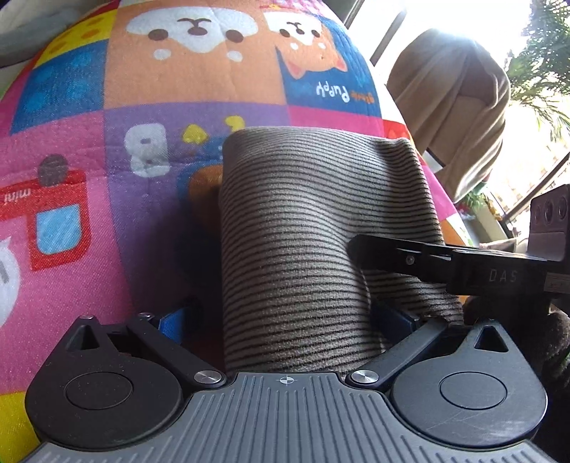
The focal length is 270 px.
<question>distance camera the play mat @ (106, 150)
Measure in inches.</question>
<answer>6.7</answer>
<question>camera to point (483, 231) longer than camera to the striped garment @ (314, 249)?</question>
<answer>yes</answer>
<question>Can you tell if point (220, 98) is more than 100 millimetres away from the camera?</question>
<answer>yes</answer>
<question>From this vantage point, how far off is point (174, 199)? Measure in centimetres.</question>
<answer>18.7</answer>
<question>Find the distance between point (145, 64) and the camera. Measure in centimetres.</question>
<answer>19.0</answer>
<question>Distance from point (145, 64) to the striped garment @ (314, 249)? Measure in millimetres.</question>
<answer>232</answer>
